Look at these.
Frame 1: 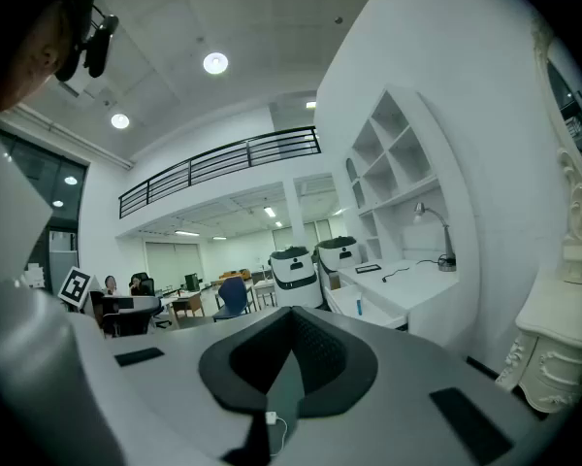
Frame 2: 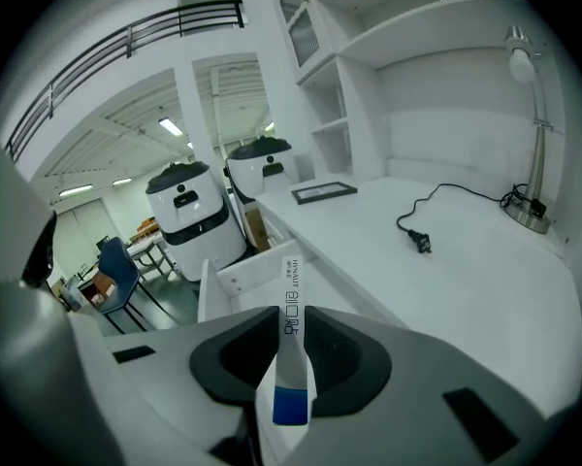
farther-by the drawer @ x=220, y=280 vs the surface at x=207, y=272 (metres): 0.04
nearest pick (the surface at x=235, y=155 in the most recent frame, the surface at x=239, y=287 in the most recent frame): surface at x=239, y=287 in the most recent frame
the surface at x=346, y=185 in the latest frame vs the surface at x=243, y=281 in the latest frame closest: surface at x=243, y=281 in the latest frame
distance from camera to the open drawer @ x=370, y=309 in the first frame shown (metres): 0.74
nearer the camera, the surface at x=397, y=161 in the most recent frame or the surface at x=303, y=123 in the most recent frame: surface at x=397, y=161 in the most recent frame
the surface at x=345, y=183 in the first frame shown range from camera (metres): 2.11
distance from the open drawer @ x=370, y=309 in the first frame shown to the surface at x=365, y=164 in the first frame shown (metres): 1.19
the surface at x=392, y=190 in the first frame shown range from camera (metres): 1.14
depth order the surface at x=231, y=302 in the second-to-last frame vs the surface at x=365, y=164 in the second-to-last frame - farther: surface at x=231, y=302 in the second-to-last frame
